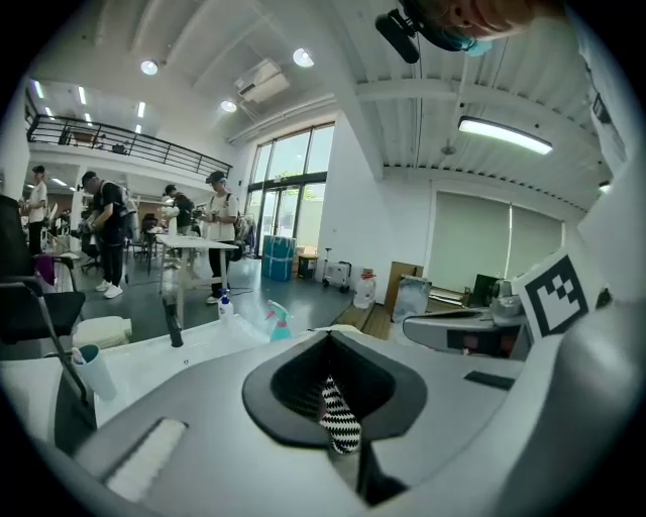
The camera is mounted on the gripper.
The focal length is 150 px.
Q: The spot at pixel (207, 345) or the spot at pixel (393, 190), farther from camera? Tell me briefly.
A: The spot at pixel (393, 190), it's more distant.
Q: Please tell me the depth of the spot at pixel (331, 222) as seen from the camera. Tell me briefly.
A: Its depth is about 331 centimeters.
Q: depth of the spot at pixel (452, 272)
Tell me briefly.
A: Looks like 234 centimeters.
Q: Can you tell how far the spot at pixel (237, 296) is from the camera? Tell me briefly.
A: Estimated at 188 centimeters.
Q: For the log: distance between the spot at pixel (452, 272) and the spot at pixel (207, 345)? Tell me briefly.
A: 339 centimeters or so.
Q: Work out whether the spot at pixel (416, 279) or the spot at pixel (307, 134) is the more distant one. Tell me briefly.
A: The spot at pixel (307, 134) is further away.
